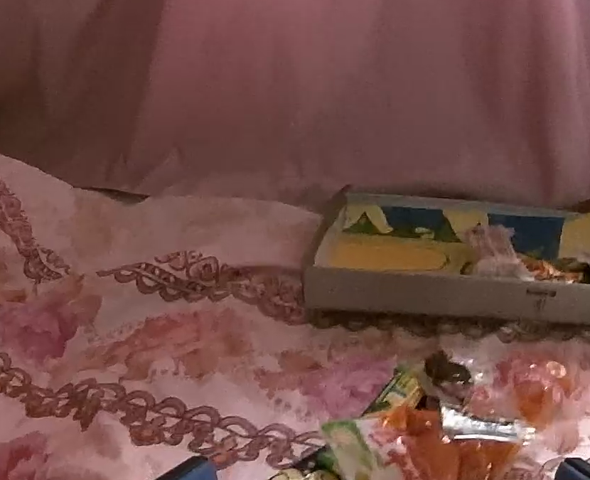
<question>Camera distance of point (335, 168) (mm)?</question>
<answer>757mm</answer>
<question>Camera distance of point (213, 269) (mm)?</question>
<answer>466mm</answer>
<question>Camera distance of point (270, 152) (mm)?</question>
<answer>785mm</answer>
